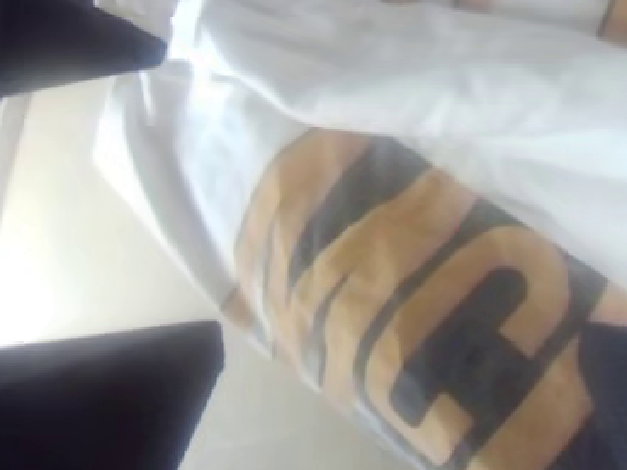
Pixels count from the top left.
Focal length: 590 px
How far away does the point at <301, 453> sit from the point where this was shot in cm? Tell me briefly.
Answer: Maybe 21.4 cm.
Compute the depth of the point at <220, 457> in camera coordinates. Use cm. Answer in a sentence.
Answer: It's 24.7 cm away.
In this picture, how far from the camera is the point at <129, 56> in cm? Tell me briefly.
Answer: Maybe 22.5 cm.
